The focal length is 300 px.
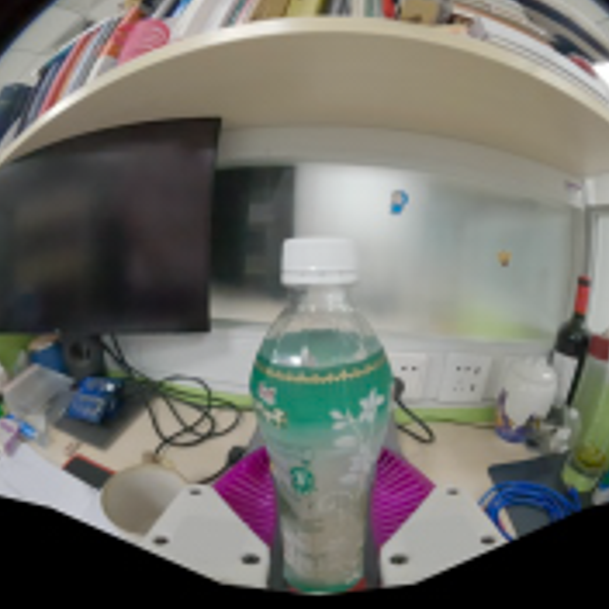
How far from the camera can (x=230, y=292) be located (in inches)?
19.25

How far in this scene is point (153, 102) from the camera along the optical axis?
0.280 m

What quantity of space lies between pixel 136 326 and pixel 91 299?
8.9 centimetres

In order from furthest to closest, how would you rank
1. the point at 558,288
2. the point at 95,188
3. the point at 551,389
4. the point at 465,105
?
the point at 558,288 → the point at 95,188 → the point at 551,389 → the point at 465,105

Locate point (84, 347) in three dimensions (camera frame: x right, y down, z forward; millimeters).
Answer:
(-435, 77, 474)

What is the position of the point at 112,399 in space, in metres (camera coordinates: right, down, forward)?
(-0.315, 0.148, 0.400)

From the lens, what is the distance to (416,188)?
16.49 inches

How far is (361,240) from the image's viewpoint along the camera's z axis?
1.473 feet

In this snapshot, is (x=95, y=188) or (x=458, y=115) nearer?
(x=458, y=115)

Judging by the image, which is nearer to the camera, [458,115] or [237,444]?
[458,115]

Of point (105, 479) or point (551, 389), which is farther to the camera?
point (551, 389)

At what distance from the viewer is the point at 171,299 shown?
40.8 centimetres

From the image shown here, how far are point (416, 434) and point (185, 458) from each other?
0.350 metres

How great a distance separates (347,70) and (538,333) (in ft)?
1.712

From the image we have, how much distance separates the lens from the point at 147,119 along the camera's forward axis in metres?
0.330

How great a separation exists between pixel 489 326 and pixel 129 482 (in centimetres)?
54.7

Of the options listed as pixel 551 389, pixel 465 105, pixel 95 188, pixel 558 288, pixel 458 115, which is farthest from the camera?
pixel 558 288

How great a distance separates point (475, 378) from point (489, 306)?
12.4 centimetres

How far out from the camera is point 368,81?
25.2 centimetres

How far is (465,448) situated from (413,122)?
0.487 m

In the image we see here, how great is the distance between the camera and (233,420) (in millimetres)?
466

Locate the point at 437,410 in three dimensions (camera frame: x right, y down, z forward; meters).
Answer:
(0.223, 0.176, 0.452)

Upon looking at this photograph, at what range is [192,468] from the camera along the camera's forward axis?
0.341 metres
